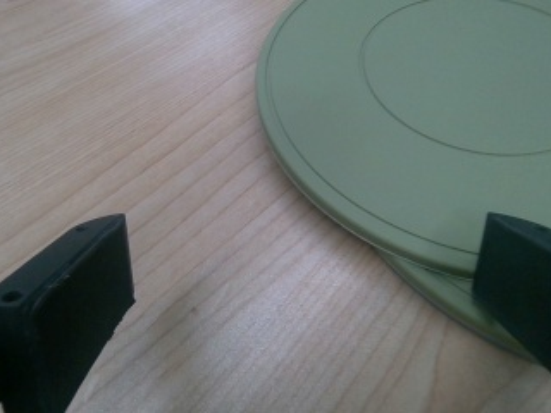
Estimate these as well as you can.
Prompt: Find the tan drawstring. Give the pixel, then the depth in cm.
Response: I can't answer that: there isn't a tan drawstring in the photo.

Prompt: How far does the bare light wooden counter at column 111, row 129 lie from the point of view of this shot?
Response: ~15.0 cm

